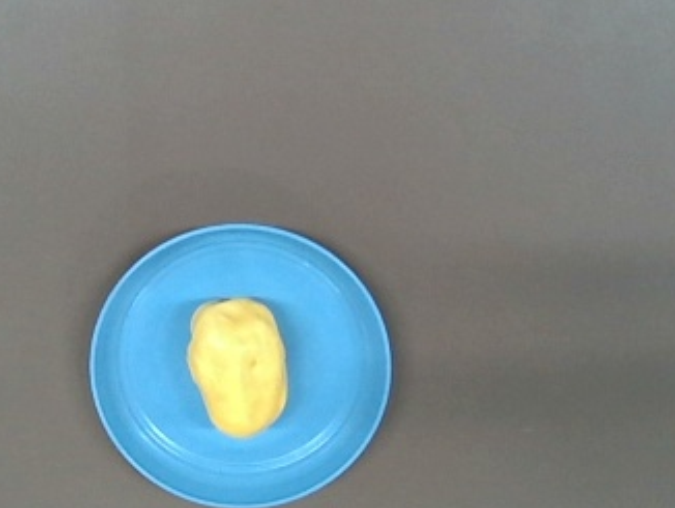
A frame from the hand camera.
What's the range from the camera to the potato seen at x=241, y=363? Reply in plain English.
About 489 millimeters from the camera.

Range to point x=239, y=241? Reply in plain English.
Its depth is about 520 millimeters.

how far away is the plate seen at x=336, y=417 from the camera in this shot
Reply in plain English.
I'd estimate 550 millimeters.

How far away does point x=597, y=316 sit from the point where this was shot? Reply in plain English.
Its depth is about 561 millimeters.

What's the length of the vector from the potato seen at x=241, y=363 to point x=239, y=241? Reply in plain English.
About 81 millimeters, straight-line.

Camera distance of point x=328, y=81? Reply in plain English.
511 millimeters or so.

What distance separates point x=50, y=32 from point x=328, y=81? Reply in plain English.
Looks like 178 millimeters.

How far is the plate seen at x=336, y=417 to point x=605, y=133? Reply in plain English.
They're about 255 millimeters apart.

